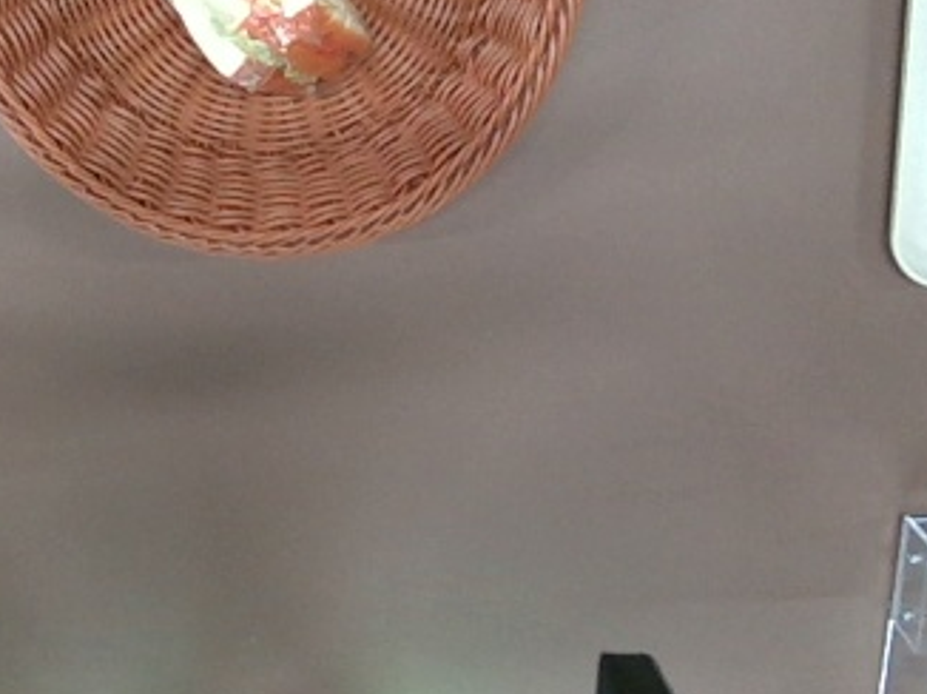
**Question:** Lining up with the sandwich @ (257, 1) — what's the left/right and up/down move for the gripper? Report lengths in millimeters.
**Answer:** Left by 27 mm / up by 129 mm.

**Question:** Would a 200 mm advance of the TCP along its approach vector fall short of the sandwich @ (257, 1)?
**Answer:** Yes.

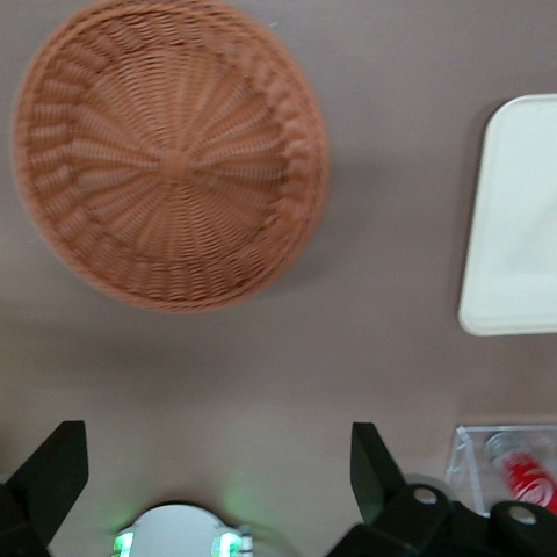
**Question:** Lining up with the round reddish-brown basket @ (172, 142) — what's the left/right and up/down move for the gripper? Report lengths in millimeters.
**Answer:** Left by 70 mm / up by 145 mm.

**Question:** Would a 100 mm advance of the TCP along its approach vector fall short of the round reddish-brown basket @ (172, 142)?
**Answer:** Yes.

